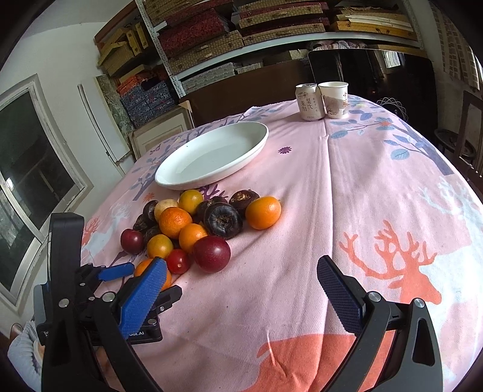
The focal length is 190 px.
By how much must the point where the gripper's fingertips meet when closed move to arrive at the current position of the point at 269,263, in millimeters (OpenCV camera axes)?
(25, 21, 48)

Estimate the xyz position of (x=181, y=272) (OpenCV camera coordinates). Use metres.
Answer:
(-0.068, 0.075, 0.191)

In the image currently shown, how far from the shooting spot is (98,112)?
1033 millimetres

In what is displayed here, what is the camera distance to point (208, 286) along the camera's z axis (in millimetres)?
180

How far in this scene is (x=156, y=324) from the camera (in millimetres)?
113

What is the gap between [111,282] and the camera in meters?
0.223

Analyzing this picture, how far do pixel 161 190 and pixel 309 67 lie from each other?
1.111 meters

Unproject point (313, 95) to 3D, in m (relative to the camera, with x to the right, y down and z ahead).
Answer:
(0.163, -0.257, 0.354)

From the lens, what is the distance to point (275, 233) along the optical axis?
0.199 m

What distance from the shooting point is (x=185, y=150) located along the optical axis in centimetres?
45.8

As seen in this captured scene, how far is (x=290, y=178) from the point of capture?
0.865ft

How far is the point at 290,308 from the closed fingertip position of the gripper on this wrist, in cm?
6.1

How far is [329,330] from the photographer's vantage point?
0.348 ft

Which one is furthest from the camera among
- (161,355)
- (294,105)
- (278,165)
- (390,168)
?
(294,105)

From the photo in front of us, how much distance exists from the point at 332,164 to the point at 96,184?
1526mm

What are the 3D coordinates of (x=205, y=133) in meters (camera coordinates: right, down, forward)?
(-0.100, -0.194, 0.471)

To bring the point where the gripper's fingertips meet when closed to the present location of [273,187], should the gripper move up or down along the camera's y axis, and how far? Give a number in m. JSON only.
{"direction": "up", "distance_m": 0.063}

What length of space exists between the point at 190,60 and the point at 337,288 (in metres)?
1.390

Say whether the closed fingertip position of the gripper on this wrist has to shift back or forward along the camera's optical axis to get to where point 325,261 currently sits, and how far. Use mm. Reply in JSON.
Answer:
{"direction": "back", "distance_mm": 33}

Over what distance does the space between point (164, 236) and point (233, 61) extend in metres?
1.347

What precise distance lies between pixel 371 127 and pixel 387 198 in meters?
0.202

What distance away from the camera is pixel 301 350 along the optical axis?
0.102 meters

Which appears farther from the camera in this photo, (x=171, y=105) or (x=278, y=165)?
(x=171, y=105)

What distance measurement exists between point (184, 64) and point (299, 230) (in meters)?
1.341

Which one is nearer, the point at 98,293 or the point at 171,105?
the point at 98,293

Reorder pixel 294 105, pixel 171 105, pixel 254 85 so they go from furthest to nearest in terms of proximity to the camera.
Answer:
pixel 171 105 → pixel 254 85 → pixel 294 105

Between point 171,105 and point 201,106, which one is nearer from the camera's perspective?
point 201,106
